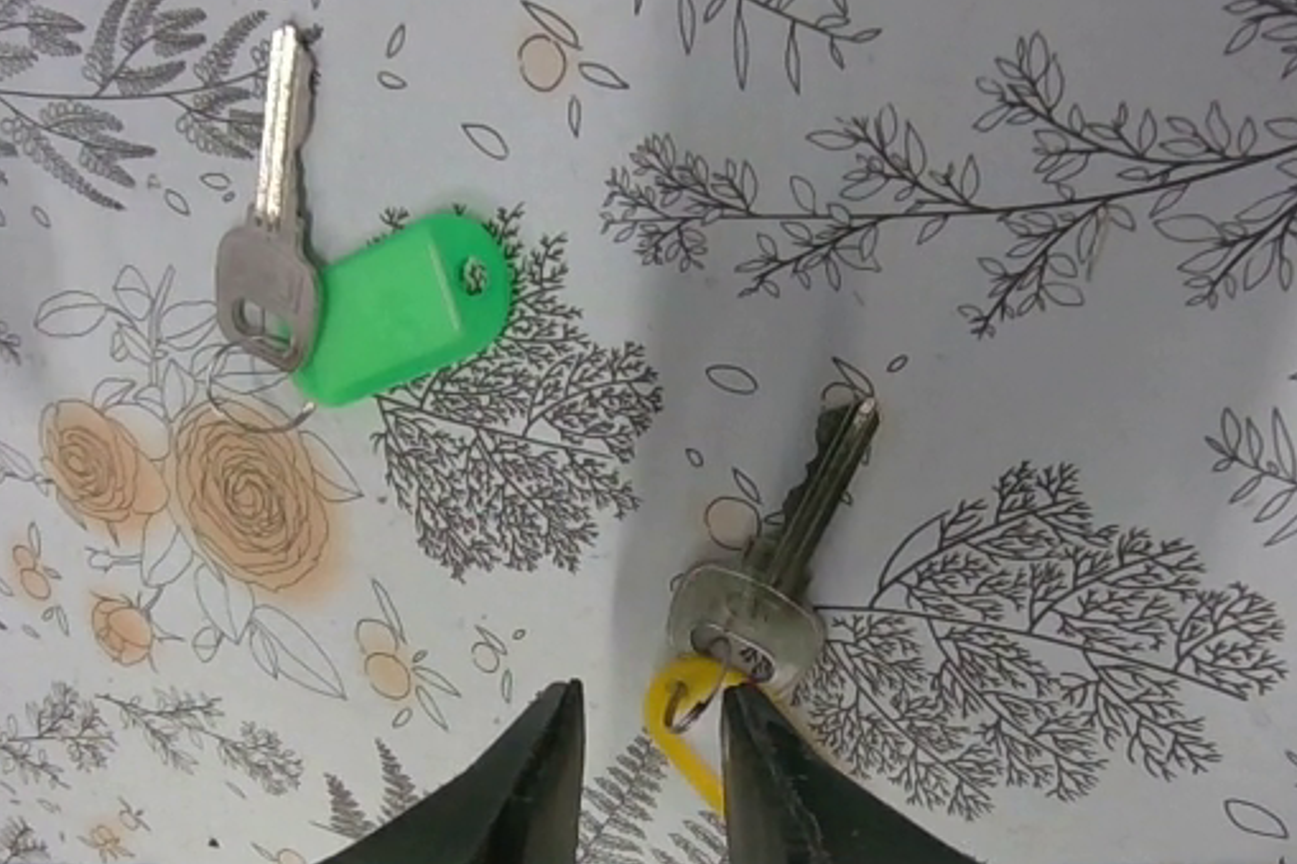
Operator: If a sideways scanning beam hits the green tag located at <421, 302> after the yellow key tag located at <691, 679>, is it travelling toward the right or left?
Robot: left
Operator: After turning this image a quarter turn counterclockwise, is the yellow key tag located at <691, 679> above or below the silver key located at <268, 289>?
Robot: above
